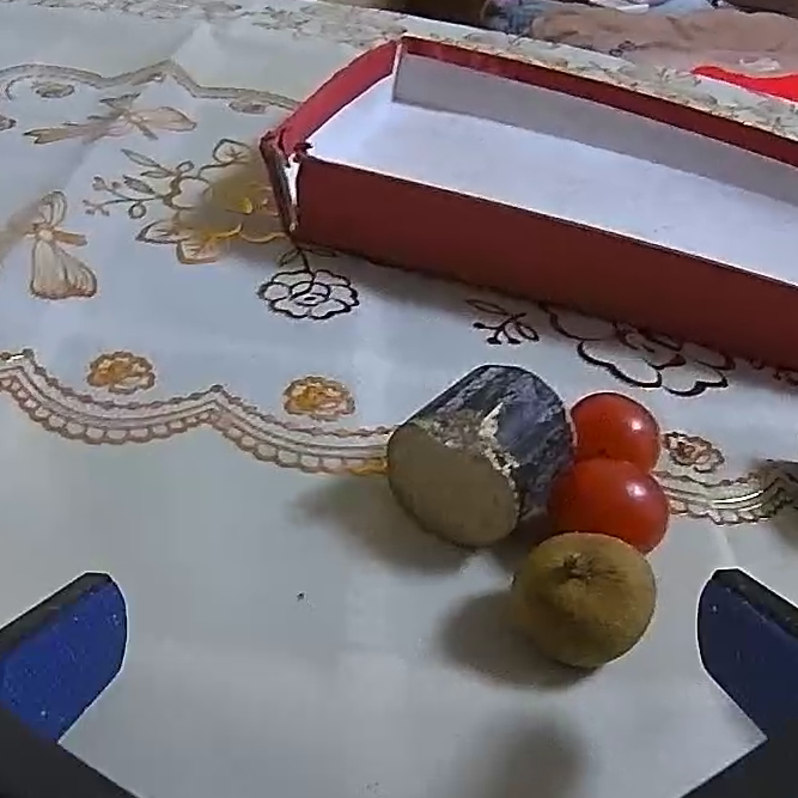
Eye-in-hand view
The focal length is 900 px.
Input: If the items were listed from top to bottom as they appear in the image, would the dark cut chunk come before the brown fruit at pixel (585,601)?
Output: yes
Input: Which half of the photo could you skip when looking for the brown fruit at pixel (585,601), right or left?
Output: left
